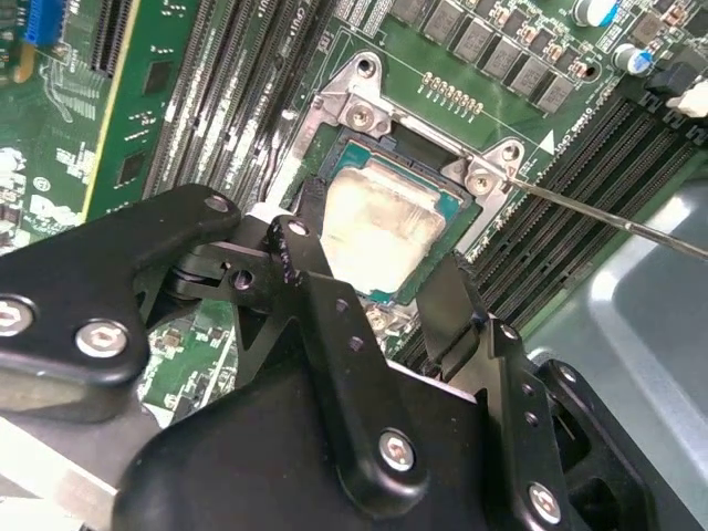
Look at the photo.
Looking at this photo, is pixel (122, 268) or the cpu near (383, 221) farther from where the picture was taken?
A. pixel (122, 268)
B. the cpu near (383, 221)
B. the cpu near (383, 221)

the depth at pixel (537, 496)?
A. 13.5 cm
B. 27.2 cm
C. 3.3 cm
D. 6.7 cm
D. 6.7 cm

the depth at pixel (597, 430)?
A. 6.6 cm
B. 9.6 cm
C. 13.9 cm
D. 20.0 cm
B. 9.6 cm

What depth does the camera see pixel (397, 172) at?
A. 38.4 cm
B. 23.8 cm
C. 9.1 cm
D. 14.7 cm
D. 14.7 cm

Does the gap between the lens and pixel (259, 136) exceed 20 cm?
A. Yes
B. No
B. No

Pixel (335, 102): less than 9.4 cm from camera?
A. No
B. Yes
A. No

